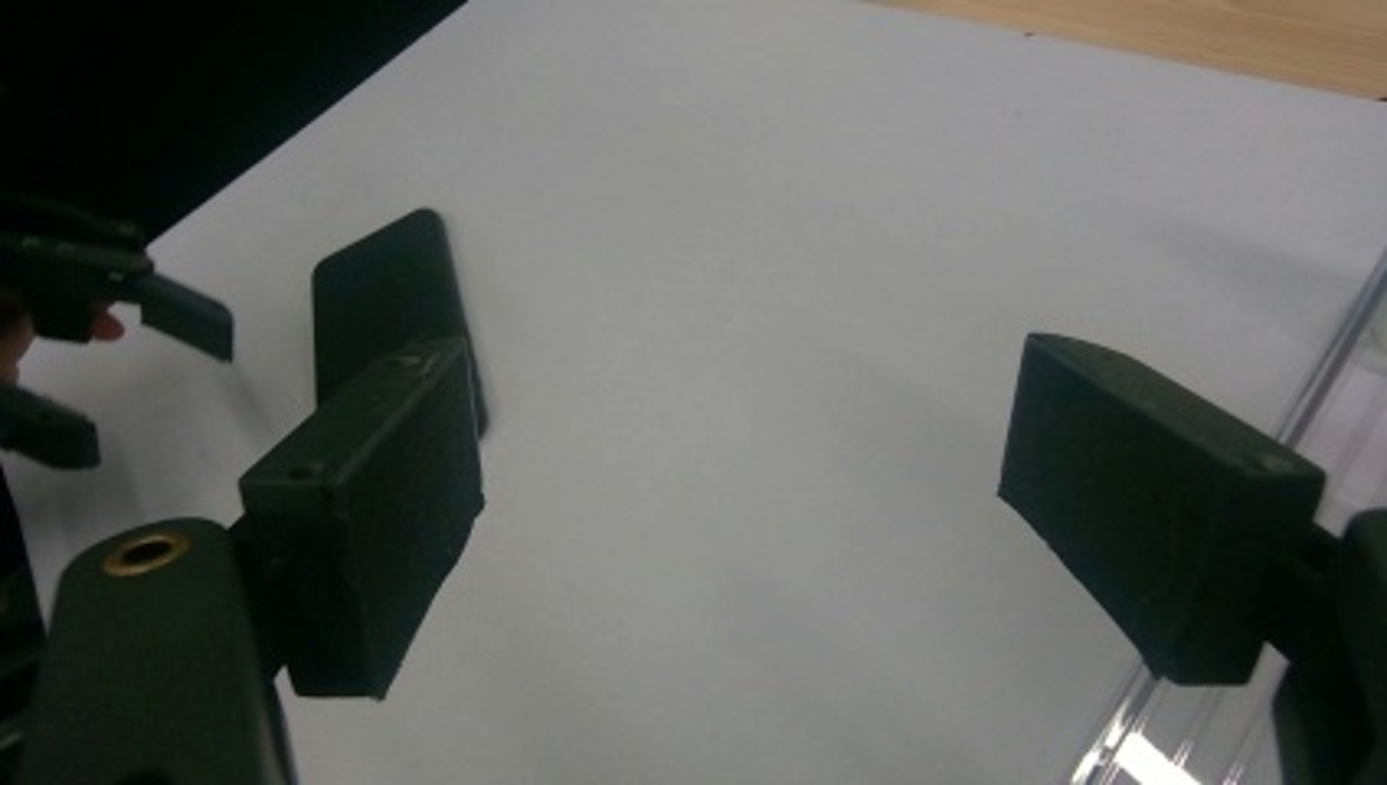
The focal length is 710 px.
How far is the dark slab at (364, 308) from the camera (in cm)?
36.0
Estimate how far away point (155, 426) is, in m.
0.36
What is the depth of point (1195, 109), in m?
0.28
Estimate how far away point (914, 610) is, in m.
0.21
